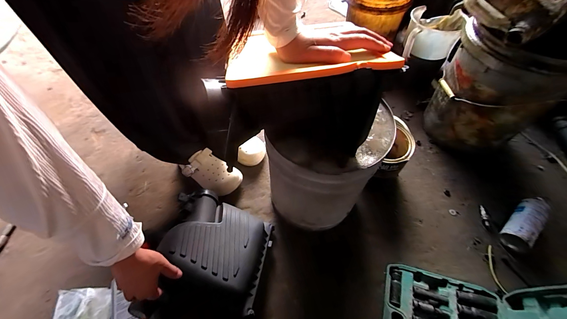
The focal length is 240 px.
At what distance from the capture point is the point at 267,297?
618 millimetres

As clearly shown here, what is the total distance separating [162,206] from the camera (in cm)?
77.3

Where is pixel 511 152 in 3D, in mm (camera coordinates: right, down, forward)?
(828, -25, 878)

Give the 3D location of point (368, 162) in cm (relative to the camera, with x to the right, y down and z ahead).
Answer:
(15.5, 0.6, 44.0)

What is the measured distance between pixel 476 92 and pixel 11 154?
0.904 m

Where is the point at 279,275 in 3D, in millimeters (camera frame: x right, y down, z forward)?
(-11, 311, 648)

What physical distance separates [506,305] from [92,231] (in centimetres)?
81.9

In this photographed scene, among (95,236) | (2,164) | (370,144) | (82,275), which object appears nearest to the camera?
(2,164)

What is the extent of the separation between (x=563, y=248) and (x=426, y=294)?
0.421m

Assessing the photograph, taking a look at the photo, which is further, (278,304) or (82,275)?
(82,275)

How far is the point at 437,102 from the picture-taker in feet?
2.698

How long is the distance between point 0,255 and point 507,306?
1.303 metres

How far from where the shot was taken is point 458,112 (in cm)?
73.5

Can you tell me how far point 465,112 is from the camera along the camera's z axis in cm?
70.9

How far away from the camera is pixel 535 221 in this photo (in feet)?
2.045

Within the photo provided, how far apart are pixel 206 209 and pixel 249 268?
187 mm

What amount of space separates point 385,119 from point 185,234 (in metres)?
0.491

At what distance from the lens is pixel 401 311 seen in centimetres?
56.9

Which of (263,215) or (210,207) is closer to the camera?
(210,207)

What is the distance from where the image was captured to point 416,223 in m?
0.717

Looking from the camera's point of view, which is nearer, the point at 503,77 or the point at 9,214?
the point at 9,214

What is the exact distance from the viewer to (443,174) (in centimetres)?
81.6

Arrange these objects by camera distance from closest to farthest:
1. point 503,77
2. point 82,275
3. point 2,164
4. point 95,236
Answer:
point 2,164
point 95,236
point 503,77
point 82,275
